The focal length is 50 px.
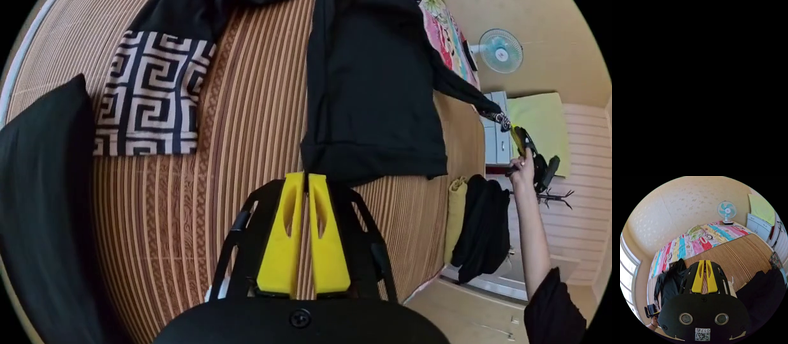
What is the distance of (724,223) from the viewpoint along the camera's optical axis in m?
0.861

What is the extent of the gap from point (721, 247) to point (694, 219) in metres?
1.028

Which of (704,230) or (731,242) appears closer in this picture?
(731,242)

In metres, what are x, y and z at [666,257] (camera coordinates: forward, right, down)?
(0.826, -0.742, -0.075)

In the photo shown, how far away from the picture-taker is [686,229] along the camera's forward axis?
1.098m

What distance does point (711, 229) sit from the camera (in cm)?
87.5

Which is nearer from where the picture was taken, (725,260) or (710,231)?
(725,260)

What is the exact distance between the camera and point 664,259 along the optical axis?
829 millimetres

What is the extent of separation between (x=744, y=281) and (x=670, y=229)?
1698 mm

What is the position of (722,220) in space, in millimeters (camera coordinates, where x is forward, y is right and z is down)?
(1041, 528, -1186)

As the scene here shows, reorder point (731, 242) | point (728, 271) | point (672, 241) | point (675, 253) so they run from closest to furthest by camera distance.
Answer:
point (728, 271)
point (731, 242)
point (675, 253)
point (672, 241)

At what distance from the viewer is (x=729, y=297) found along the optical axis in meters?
0.044

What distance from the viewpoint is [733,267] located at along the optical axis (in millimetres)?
419

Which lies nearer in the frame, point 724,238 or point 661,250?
point 724,238

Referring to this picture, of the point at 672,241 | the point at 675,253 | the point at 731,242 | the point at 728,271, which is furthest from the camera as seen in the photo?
the point at 672,241

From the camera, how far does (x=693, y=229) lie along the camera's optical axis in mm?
922

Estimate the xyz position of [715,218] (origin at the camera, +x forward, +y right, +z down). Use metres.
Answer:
(0.987, 0.318, -1.160)

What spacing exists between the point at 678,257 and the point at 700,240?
0.463 metres

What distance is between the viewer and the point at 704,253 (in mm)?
604

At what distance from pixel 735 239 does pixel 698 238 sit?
0.612m

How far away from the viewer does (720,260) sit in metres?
0.500

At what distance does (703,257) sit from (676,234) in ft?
3.724

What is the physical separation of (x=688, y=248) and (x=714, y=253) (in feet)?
1.445
